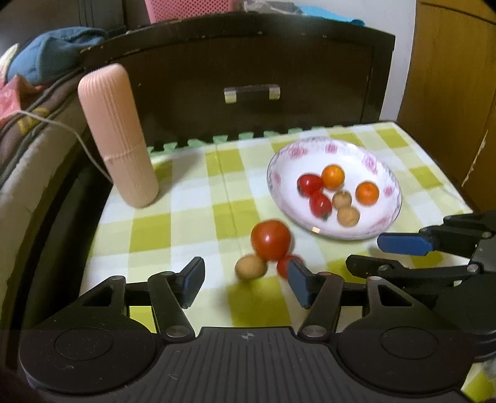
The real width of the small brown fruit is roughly 0.03m.
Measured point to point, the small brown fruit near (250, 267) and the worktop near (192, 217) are 0.11m apart.
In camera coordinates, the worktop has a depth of 0.29m.
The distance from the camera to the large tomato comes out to 0.23m.
